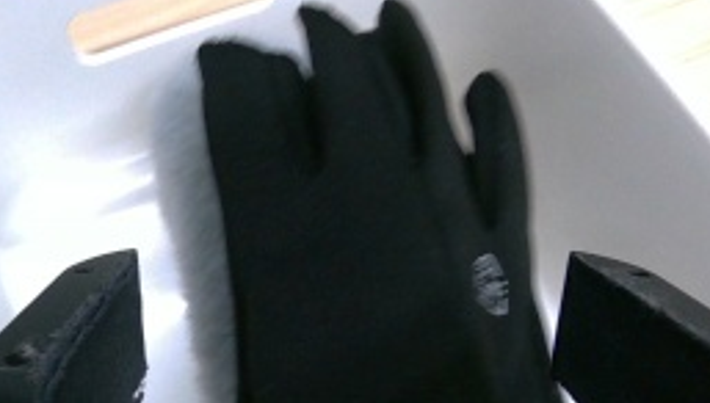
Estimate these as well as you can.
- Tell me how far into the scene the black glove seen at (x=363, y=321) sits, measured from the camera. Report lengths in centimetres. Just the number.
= 17.8
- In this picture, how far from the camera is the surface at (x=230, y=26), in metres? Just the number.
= 0.205
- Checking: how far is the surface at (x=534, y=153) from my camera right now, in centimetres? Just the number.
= 21.7
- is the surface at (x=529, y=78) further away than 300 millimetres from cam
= No
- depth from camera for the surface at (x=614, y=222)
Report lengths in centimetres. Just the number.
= 20.0
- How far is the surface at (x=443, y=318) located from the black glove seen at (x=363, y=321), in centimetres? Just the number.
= 2.4
